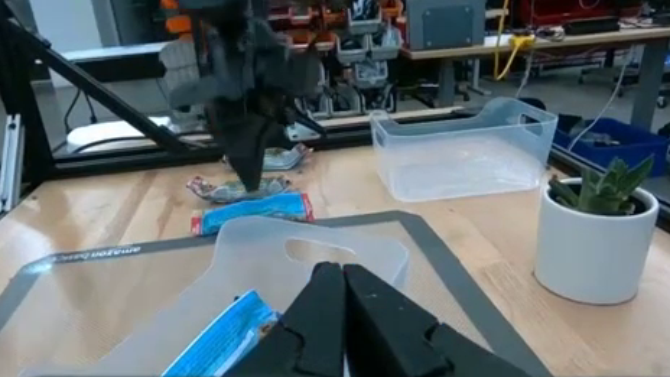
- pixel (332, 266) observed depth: 10.2cm.
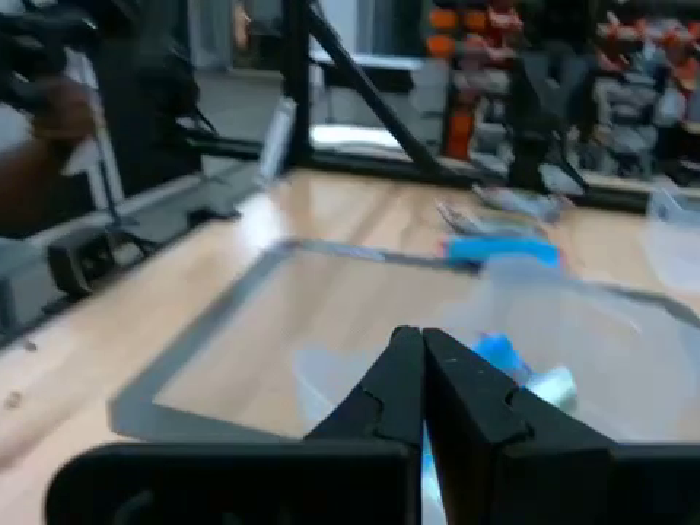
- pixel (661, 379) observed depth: 28.2cm.
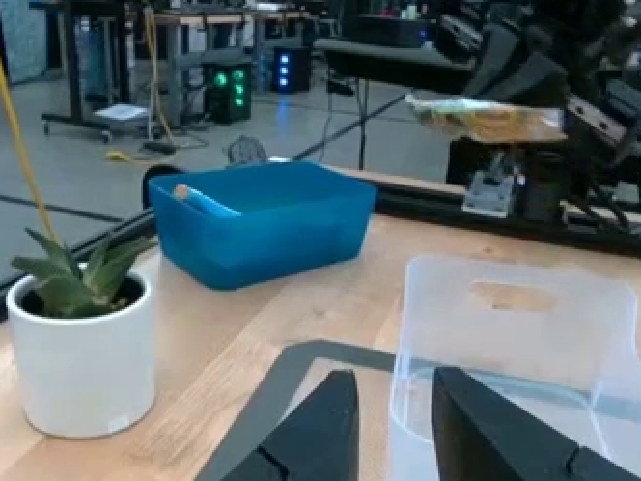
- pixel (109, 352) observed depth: 33.2cm.
